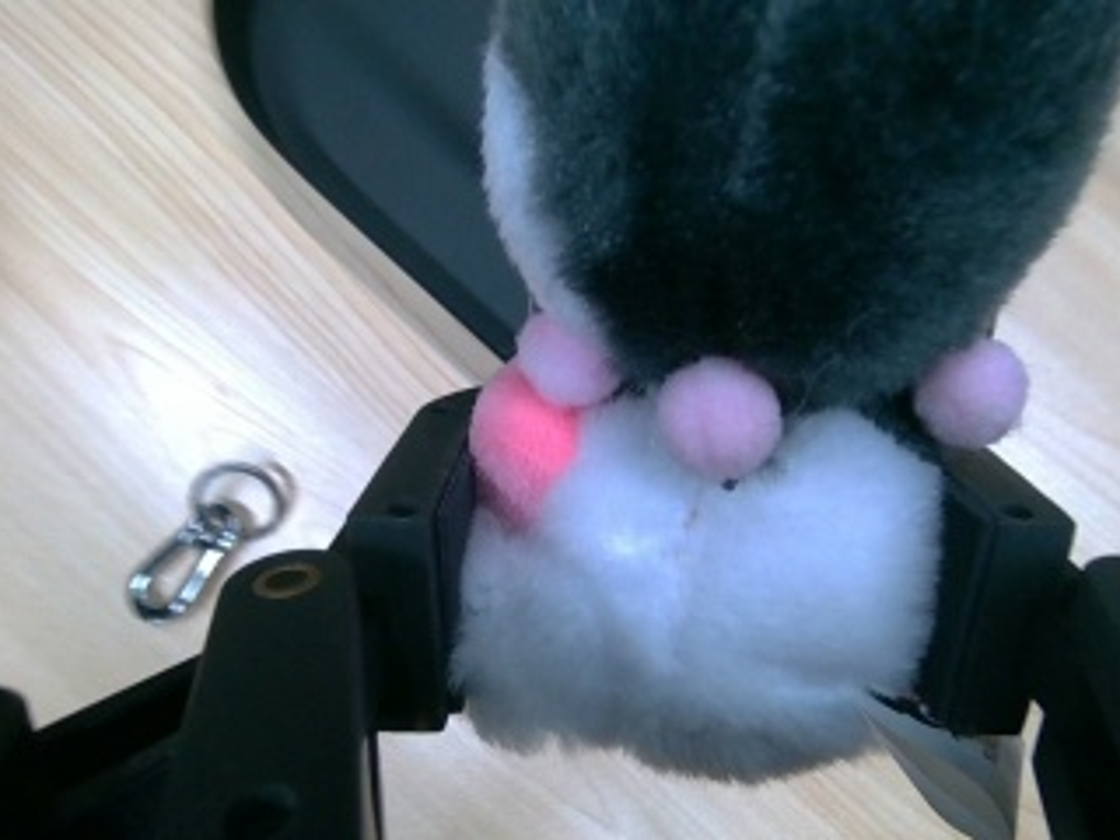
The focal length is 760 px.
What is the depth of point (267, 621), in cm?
6.5
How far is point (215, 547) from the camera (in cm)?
26.5
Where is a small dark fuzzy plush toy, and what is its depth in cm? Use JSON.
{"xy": [789, 166], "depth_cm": 6.4}
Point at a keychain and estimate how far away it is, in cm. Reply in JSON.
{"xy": [218, 526], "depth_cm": 26.5}
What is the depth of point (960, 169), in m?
0.06
